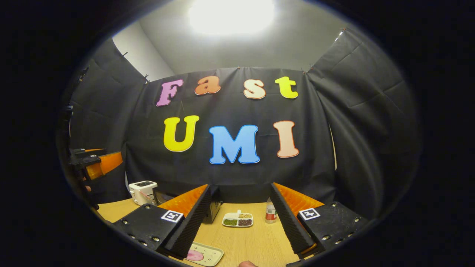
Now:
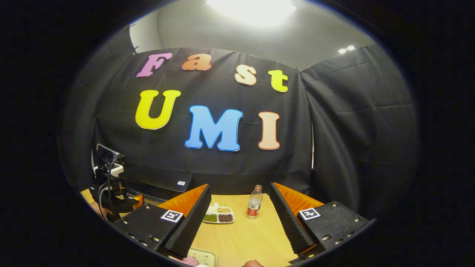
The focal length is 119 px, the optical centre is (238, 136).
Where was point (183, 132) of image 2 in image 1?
[207, 151]
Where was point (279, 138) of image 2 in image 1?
[297, 144]
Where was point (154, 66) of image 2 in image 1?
[170, 95]
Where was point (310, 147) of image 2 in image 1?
[330, 149]
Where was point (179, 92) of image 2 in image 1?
[197, 117]
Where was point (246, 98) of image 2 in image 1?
[259, 111]
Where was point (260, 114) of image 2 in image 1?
[275, 124]
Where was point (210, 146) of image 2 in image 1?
[232, 161]
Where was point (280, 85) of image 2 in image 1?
[289, 91]
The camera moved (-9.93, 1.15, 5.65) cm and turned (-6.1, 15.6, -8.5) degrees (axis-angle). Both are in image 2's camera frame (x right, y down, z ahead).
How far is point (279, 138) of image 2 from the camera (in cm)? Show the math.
Same point in image 1: (297, 144)
Lens distortion: too large to triangulate
Depth by eye ≈ 80.7 cm
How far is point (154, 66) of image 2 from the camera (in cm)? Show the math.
Same point in image 1: (170, 95)
Lens distortion: too large to triangulate
Depth by eye ≈ 58.0 cm
